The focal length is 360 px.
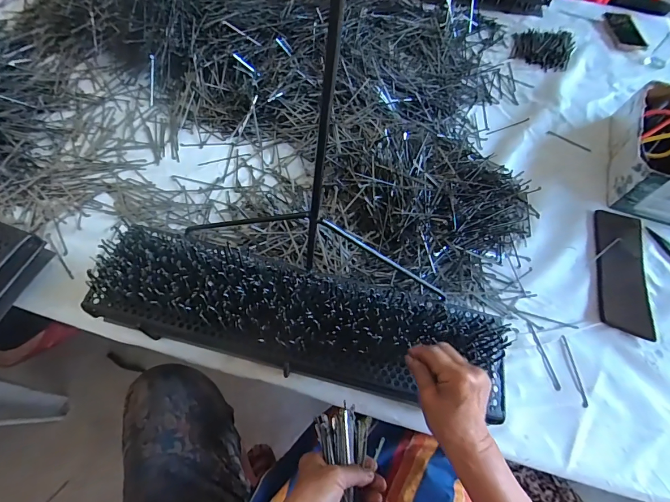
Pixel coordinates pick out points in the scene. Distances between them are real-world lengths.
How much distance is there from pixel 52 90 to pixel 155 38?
0.266 metres

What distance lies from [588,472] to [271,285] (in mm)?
531

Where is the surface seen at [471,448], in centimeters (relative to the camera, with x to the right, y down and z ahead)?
(13.7, 19.9, 38.2)

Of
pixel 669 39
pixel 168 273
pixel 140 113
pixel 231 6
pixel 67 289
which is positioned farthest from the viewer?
pixel 669 39

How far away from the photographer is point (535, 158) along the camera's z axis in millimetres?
835

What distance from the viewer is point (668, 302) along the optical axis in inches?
27.18

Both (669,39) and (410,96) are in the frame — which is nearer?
(410,96)

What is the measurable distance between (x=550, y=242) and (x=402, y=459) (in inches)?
19.17

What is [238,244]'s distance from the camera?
0.652 m

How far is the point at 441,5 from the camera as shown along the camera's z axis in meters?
1.039

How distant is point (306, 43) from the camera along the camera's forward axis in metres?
0.846

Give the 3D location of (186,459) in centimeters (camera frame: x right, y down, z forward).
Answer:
(-19.7, 27.3, 48.5)

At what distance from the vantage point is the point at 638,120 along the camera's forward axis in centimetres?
76.3

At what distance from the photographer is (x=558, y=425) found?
1.890 ft

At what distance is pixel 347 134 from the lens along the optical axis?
766mm

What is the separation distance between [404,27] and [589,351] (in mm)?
877

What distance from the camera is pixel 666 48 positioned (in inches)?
39.64

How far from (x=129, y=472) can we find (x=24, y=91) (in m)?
0.807

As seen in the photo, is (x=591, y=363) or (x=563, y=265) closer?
(x=591, y=363)

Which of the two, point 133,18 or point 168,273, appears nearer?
point 168,273

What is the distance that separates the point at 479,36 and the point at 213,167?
854 mm

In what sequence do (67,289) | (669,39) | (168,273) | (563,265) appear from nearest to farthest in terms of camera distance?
1. (168,273)
2. (67,289)
3. (563,265)
4. (669,39)

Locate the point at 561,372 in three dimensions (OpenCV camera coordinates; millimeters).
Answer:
(370, 196, 614)
